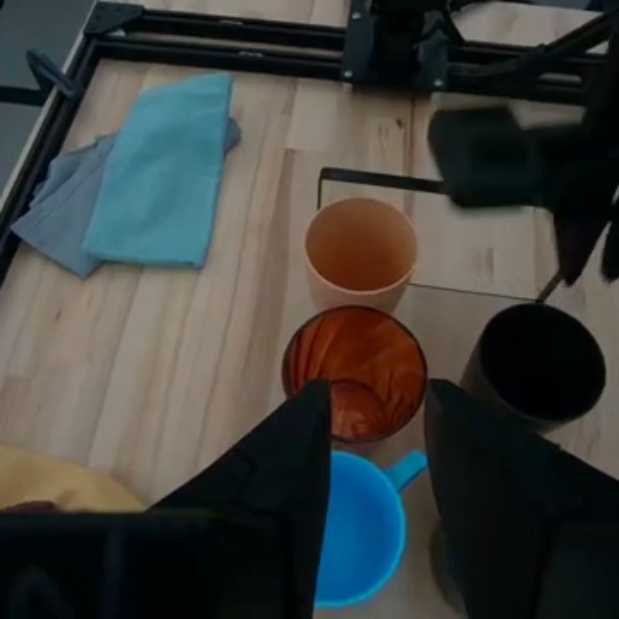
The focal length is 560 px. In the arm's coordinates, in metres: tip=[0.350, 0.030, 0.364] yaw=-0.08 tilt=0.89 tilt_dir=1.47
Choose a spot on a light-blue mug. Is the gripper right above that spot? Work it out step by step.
Light-blue mug: at (358, 527)
Going straight down, the gripper lands at: (341, 588)
Offset right in the picture ≈ 0.009 m
Offset up in the picture ≈ 0.026 m
Picture right, in the arm's axes = (cos(yaw), sin(yaw)) = (cos(-0.08), sin(-0.08)) = (0.997, -0.080)
Picture up, in the arm's axes = (-sin(yaw), cos(yaw)) = (0.080, 0.997)
Move = offset right · picture right + offset up · picture up = 0.009 · (0.997, -0.080) + 0.026 · (0.080, 0.997) = (0.011, 0.025) m
Target = tip + move = (0.350, 0.030) + (0.011, 0.025) = (0.361, 0.055) m
Distance to move = √(0.011² + 0.025²) = 0.027 m
Lined up (within 0.02 m)? 0.027 ≥ 0.02, so no
